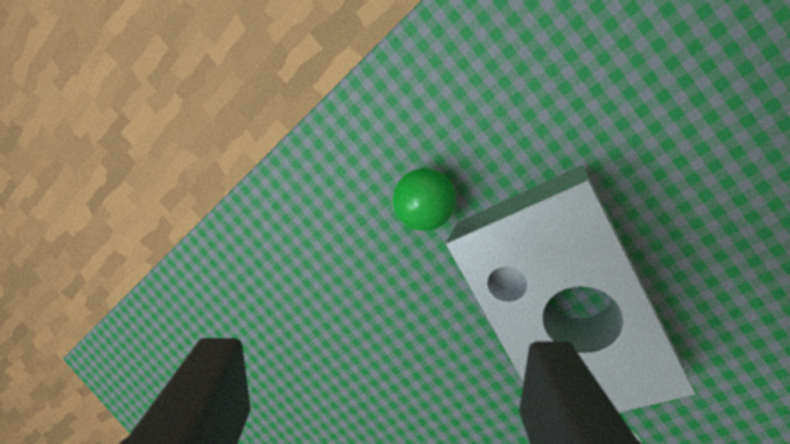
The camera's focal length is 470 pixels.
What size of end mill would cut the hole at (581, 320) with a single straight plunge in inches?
1.7
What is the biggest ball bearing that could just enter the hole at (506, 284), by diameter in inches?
0.9
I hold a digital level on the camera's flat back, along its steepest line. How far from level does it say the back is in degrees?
26
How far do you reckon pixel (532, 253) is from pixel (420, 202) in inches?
2.8
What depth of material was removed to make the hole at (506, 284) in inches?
0.7
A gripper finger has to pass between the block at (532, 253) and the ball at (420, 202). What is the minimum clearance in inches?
0.3
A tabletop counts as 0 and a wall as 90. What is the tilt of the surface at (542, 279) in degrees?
0
